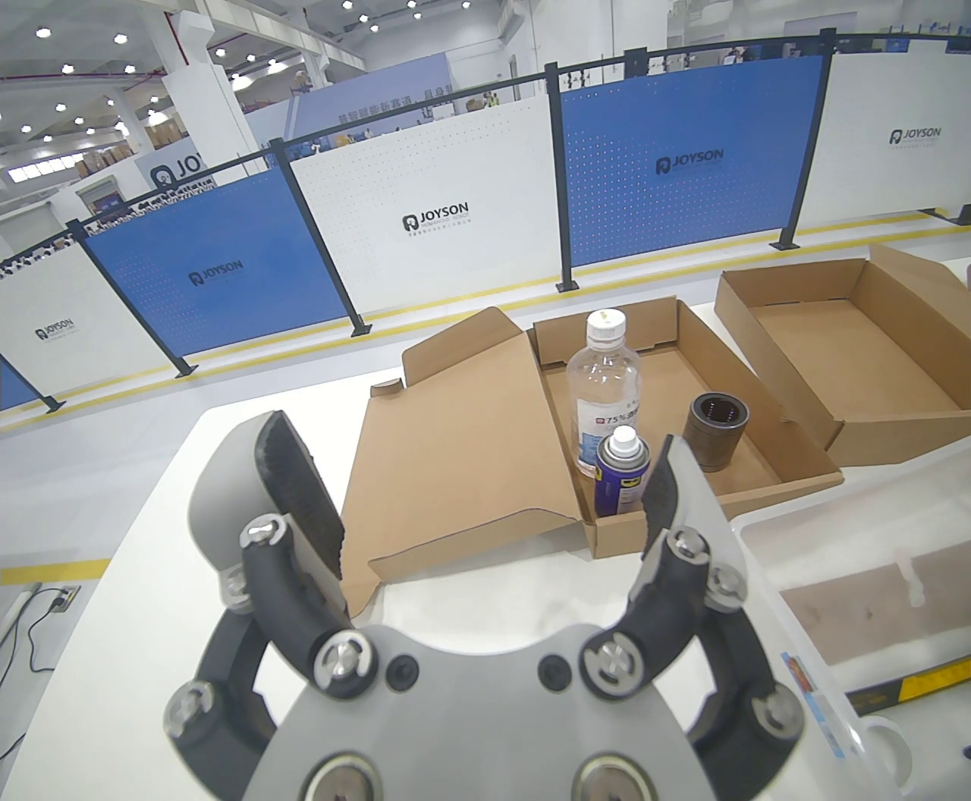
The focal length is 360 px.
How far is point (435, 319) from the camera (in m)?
2.377
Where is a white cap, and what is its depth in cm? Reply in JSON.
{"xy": [606, 327], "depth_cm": 28.3}
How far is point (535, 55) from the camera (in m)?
2.045
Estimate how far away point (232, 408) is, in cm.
64.8
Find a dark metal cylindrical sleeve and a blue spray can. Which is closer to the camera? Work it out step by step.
Dark metal cylindrical sleeve: at (717, 428), depth ≈ 33.2 cm
Blue spray can: at (620, 469), depth ≈ 29.6 cm
Depths: 29.6 < 33.2
Closer: blue spray can
